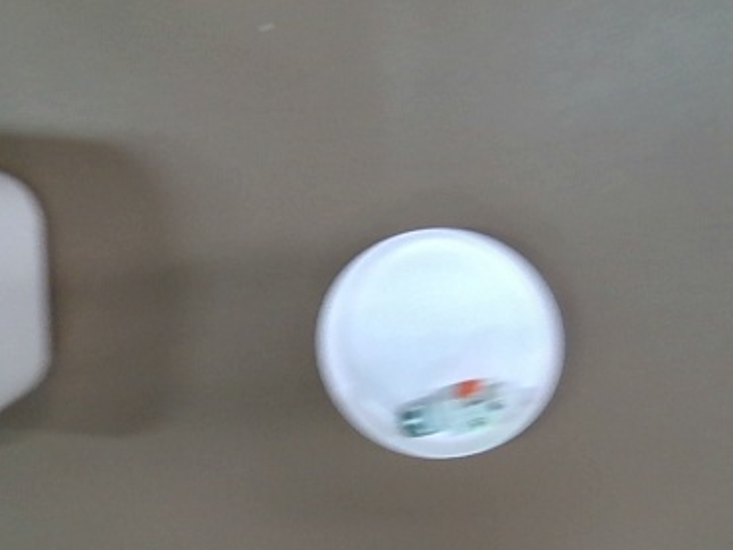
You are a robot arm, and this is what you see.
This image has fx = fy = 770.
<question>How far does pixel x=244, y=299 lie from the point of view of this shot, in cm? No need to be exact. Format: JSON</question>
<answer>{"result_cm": 64}</answer>
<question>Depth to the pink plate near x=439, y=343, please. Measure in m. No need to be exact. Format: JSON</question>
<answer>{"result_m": 0.60}</answer>
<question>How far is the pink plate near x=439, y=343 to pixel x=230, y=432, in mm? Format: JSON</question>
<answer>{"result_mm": 203}</answer>
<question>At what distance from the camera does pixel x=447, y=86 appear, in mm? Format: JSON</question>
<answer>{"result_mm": 576}</answer>
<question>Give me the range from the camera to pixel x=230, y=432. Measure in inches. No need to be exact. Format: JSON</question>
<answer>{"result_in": 26}</answer>
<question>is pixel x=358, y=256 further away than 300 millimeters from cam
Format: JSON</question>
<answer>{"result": true}</answer>
